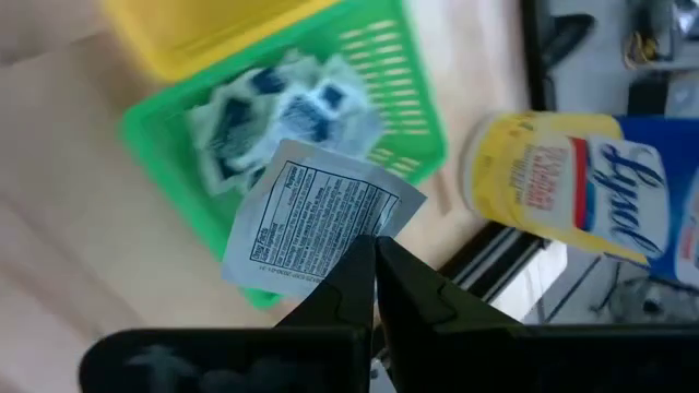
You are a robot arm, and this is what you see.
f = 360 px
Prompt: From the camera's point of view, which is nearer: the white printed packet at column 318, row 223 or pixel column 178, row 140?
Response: white printed packet at column 318, row 223

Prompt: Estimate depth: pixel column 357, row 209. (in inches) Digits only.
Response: 4.4

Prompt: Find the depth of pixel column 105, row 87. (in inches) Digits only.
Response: 6.7

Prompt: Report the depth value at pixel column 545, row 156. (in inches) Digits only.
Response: 10.4

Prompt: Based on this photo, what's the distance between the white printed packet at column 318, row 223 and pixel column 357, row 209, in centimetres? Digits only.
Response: 1.3

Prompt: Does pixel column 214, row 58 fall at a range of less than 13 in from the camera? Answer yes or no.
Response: Yes

